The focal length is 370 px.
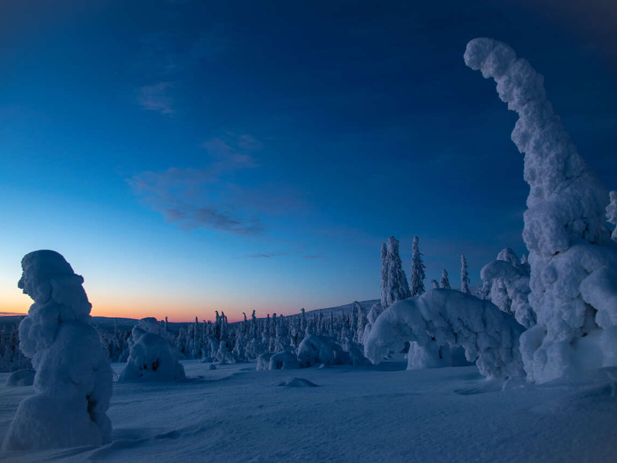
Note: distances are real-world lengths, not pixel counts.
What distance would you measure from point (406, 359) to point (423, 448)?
1472 inches

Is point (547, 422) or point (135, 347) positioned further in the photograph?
point (135, 347)

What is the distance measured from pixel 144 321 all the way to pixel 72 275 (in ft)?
68.5

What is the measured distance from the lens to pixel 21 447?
718 cm

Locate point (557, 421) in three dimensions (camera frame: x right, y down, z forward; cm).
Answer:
(303, 232, 449)

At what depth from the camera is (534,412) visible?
4.90 meters

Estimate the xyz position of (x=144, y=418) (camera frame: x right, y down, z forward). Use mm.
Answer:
(-4674, 5342, 10600)

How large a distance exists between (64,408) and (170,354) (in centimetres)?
1566

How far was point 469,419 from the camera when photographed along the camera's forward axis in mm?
5244

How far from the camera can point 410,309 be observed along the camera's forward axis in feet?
34.5

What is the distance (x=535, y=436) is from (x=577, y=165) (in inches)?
268

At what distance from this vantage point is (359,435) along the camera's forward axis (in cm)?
542

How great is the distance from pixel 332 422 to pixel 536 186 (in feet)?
24.0

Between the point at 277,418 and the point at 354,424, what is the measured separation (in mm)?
1939

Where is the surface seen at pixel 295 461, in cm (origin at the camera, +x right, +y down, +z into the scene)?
(-16, 289, 466)

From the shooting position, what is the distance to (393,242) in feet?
154

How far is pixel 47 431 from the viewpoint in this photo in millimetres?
7248

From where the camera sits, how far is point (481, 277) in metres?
12.5

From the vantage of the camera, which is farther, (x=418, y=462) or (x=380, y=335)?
(x=380, y=335)

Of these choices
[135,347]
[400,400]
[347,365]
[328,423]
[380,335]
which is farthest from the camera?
[347,365]

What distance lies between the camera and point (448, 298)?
10625mm

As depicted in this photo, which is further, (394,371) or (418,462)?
(394,371)

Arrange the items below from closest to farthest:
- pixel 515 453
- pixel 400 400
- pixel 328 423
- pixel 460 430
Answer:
pixel 515 453 → pixel 460 430 → pixel 328 423 → pixel 400 400
